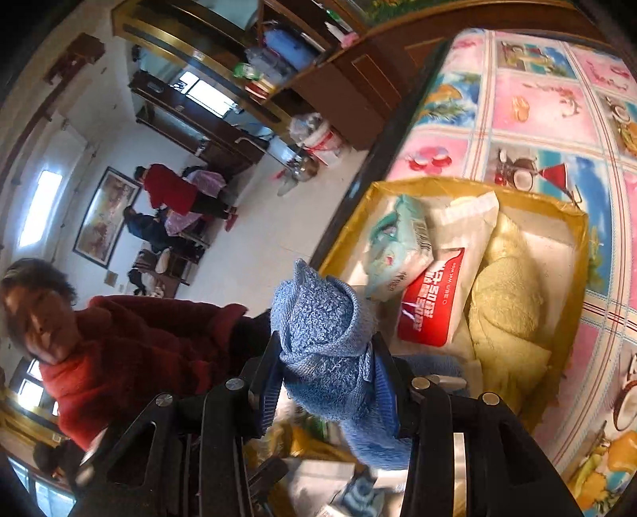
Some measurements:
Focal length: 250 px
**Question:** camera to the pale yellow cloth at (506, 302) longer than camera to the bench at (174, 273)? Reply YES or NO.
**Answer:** NO

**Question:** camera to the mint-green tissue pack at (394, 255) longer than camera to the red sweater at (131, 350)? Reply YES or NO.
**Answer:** NO

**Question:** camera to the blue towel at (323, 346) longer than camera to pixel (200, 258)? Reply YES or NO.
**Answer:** NO

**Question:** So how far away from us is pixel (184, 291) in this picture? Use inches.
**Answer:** approx. 135.1 inches

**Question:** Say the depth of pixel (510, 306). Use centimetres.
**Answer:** approx. 9.2 centimetres

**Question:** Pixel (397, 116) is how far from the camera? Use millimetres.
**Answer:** approx. 282 millimetres

